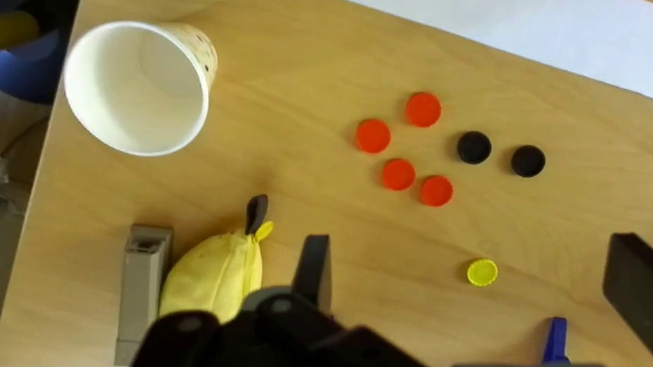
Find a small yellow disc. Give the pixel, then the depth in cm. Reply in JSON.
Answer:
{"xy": [483, 272], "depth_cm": 53.1}

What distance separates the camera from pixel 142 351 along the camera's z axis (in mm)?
101

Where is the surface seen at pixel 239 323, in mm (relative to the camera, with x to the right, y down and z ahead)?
(-19, 31, 117)

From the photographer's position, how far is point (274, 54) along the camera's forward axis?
454 mm

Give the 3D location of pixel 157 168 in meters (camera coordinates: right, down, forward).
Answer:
(-0.155, -0.013, 0.492)

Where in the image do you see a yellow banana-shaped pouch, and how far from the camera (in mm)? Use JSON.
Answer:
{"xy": [213, 277], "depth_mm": 492}

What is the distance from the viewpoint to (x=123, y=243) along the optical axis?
0.522m

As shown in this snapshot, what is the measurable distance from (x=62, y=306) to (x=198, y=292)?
159 mm

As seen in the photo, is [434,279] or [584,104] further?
[434,279]

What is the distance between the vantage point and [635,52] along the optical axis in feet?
1.435

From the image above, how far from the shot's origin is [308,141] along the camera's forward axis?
18.97 inches

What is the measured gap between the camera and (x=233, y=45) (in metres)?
0.452

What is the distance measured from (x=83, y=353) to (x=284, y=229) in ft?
0.863

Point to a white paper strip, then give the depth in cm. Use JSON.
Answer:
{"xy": [519, 17], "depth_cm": 43.2}

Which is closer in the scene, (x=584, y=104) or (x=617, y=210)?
(x=584, y=104)

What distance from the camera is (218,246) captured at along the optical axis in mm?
494

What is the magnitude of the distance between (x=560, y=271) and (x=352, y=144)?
267 millimetres

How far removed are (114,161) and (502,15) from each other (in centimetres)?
36.9

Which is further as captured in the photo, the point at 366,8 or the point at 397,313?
the point at 397,313

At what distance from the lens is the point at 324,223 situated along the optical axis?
0.514 m
